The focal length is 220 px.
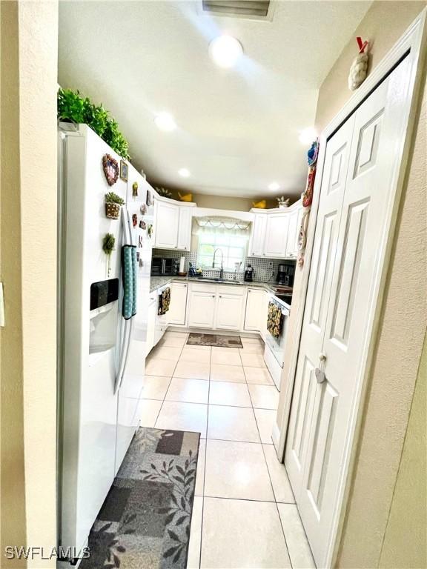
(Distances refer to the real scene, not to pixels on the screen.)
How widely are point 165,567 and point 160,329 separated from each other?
248 centimetres

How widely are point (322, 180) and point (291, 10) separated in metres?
0.79

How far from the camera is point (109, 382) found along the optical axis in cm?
111

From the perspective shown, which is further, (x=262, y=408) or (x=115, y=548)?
(x=262, y=408)

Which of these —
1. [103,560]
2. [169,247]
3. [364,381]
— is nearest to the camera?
[364,381]

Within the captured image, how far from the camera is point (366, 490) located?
2.48 ft

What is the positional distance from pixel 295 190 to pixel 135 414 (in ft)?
12.7

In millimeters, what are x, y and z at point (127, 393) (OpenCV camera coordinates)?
(-531, 667, 1365)

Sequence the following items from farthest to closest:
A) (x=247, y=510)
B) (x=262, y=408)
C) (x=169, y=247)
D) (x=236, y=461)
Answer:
(x=169, y=247) > (x=262, y=408) > (x=236, y=461) > (x=247, y=510)

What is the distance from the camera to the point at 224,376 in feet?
8.97

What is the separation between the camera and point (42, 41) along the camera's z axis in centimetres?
61

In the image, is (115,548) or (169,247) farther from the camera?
(169,247)

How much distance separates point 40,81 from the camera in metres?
0.61

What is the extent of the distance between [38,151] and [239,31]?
1282 millimetres

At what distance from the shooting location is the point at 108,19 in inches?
46.3

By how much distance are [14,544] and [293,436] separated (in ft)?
4.55

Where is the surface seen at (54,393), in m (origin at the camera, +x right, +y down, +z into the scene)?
(-0.55, 0.38, 0.76)

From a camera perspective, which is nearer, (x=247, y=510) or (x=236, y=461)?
(x=247, y=510)

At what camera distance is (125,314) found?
3.75 ft

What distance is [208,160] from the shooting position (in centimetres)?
288

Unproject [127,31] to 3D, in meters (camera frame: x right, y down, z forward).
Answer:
(-0.47, -1.40, 1.23)

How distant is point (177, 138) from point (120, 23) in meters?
1.19

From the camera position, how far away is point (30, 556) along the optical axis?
2.27 ft
